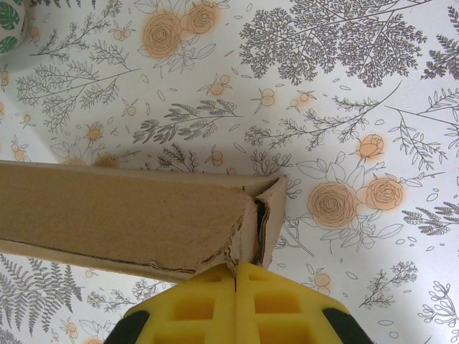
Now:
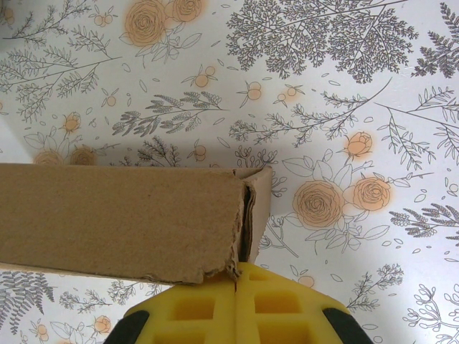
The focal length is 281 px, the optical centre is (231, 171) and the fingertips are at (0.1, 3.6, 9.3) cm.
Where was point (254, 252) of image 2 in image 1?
[267, 259]
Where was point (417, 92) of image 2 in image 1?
[427, 95]
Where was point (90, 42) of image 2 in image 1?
[110, 56]
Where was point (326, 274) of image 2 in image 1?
[342, 272]
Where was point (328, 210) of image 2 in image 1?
[342, 210]
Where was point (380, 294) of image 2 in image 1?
[395, 290]
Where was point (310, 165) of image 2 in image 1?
[323, 167]
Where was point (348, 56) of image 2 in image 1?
[358, 62]
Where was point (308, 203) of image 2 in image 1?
[323, 203]
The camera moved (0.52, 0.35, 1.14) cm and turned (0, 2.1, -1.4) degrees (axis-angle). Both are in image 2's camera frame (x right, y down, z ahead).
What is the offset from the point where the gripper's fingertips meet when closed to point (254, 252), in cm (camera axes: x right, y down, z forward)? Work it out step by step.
In image 1: (267, 259)
Lens distortion: small
Corrected for the turn = (267, 259) rotated by (0, -2.1, 1.4) degrees = (254, 259)
Shift in y = 259 - 252 = 7 px, too small to triangulate
Depth: about 13.1 cm
Right of the camera = (x - centre x) * depth / focal length = (254 - 231) * 13.1 / 281 = 1.1 cm
Down from the camera = (y - centre y) * depth / focal length = (252 - 171) * 13.1 / 281 = 3.8 cm
Offset = (right, down, depth) - fingertips = (1.1, 3.8, 13.1) - (0.1, 3.6, 9.3) = (1.0, 0.2, 3.8) cm
Between the fingers? no
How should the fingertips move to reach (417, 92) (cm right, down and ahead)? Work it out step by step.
In image 1: (427, 95)
Lens distortion: small
Corrected for the turn = (427, 95) rotated by (0, -2.1, 1.4) degrees = (414, 101)
Shift in y = 101 - 92 = 9 px, too small to triangulate
Depth: about 20.7 cm
Right of the camera: about 13.9 cm
Down from the camera: about -5.9 cm
Offset = (right, down, depth) - fingertips = (13.9, -5.9, 20.7) - (0.1, 3.6, 9.3) = (13.8, -9.5, 11.4) cm
Between the fingers? no
